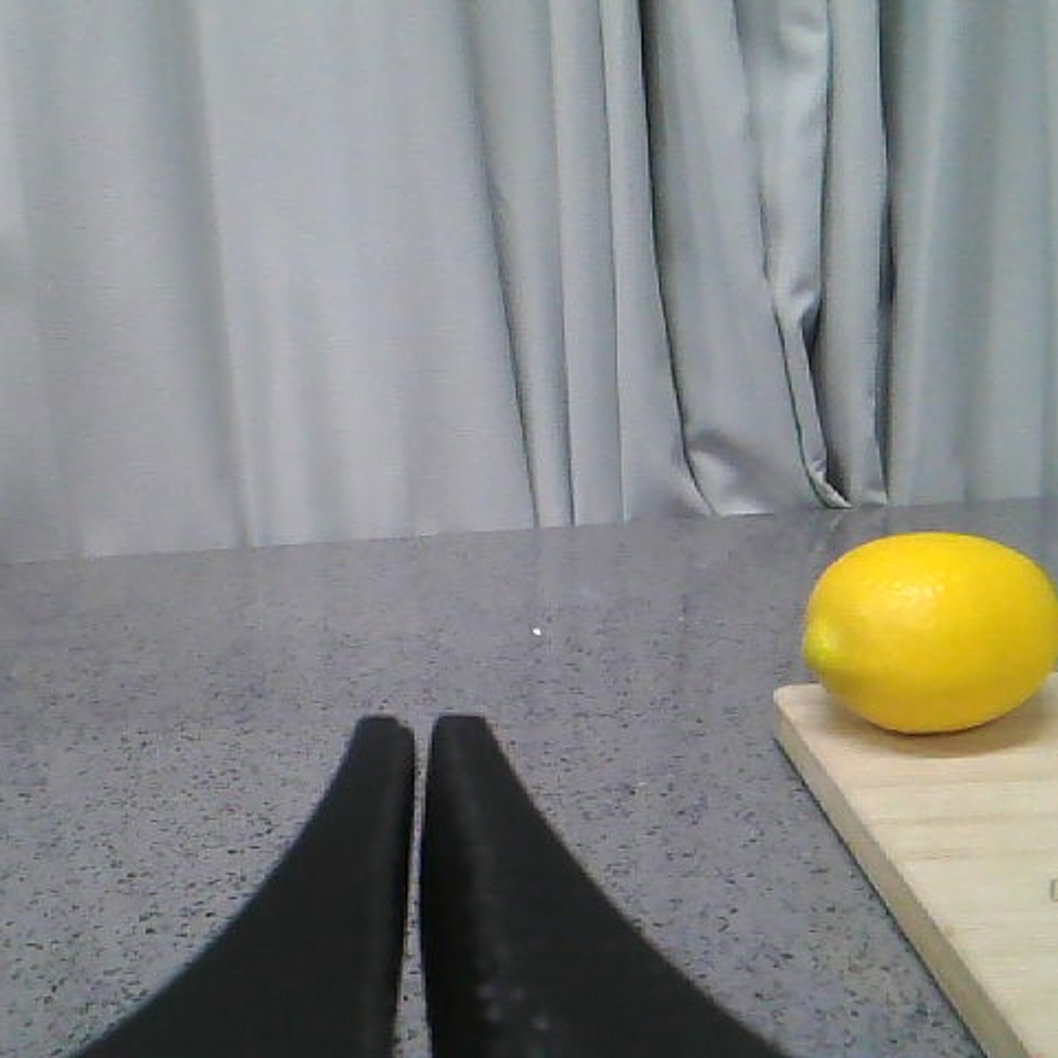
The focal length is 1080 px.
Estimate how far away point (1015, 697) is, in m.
0.341
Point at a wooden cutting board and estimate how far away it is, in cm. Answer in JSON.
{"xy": [986, 832], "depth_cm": 30.3}
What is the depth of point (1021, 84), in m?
0.696
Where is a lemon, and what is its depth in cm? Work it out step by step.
Pixel: (933, 629)
Edge pixels: (934, 532), (934, 730)
Size in the image = 730 - 532 = 198 px
Real size ≈ 6.5 cm
Distance = focal length × real size / size in the image = 1080 × 6.5 / 198 = 35.5 cm
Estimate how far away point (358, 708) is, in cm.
46.1
